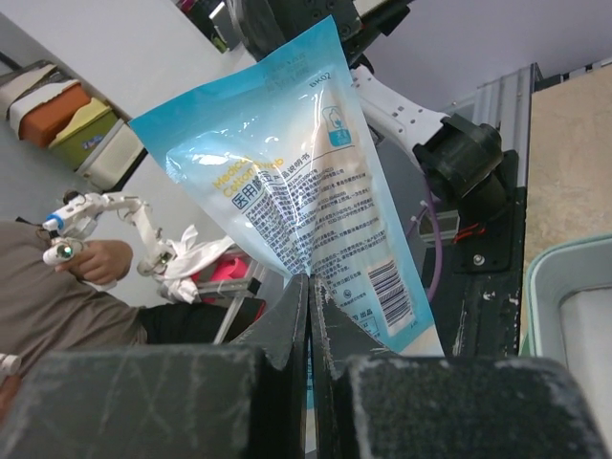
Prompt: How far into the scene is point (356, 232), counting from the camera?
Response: 163 mm.

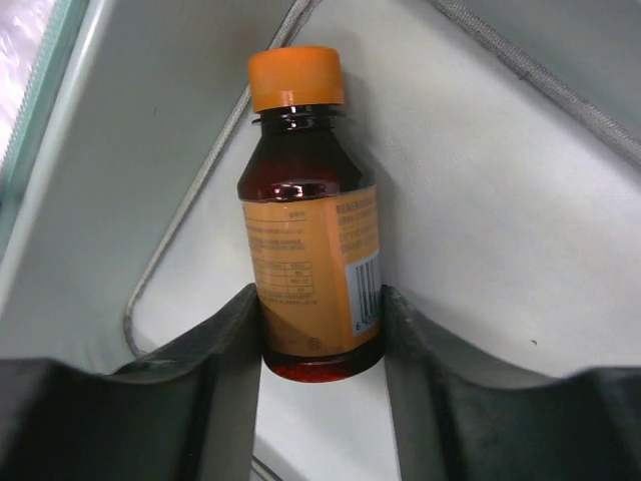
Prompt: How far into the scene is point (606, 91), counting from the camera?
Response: 107 mm.

